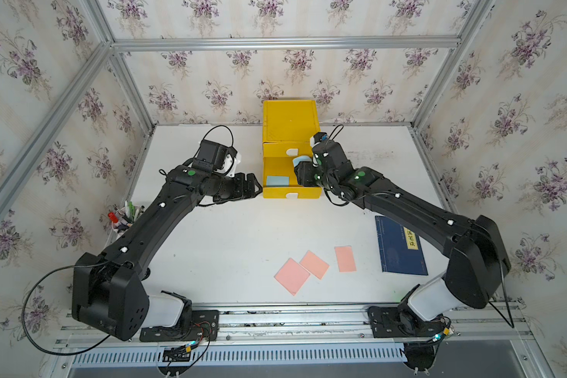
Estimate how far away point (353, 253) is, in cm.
88.3
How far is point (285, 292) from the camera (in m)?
0.810
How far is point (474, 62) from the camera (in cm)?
94.6
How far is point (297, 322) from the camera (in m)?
0.765
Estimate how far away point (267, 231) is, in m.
0.932
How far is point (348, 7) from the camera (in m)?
0.907
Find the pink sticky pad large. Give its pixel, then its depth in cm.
(292, 275), 83.8 cm
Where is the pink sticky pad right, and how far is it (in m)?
(345, 257), 0.877 m
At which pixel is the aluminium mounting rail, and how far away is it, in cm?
(241, 326), 75.9 cm
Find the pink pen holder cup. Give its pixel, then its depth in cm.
(120, 218), 83.4 cm
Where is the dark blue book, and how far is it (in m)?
(397, 257), 0.860 m
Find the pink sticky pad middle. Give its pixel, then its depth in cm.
(312, 262), 86.6 cm
